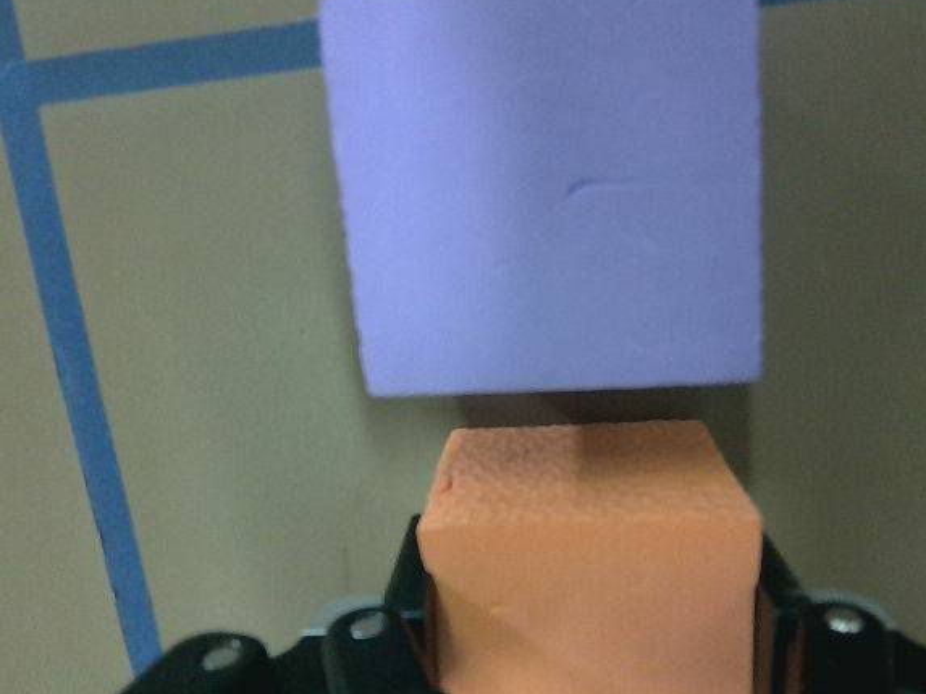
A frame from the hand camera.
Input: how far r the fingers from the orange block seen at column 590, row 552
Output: ~3.5cm
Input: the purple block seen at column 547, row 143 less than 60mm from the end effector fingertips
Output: no
